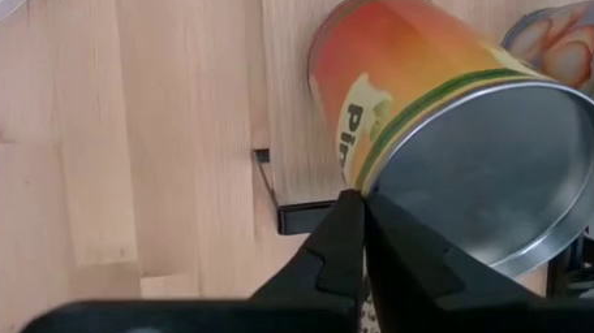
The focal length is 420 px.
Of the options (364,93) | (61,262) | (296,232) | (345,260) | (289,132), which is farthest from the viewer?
(61,262)

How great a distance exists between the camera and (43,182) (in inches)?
12.56

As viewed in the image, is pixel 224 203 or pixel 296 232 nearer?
pixel 296 232

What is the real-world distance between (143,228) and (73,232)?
5.1 cm

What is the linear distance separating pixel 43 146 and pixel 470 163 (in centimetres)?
30.4

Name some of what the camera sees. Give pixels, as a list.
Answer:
- red-orange labelled can (461, 134)

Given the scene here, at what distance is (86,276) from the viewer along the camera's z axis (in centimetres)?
33.6

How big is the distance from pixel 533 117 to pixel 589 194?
0.04 metres

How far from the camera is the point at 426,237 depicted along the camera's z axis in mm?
78

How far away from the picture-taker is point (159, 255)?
0.34 m

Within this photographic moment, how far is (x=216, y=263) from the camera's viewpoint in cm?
35.2

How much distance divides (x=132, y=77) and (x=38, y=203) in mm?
116

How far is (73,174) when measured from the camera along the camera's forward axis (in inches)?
12.67

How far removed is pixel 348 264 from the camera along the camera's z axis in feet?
0.22

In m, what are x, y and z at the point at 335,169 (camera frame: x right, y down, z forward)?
(0.019, 0.001, 0.202)

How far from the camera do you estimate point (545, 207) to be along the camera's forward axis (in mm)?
137

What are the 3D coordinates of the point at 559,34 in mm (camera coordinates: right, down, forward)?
(114, -57, 174)

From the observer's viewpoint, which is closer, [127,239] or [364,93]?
[364,93]
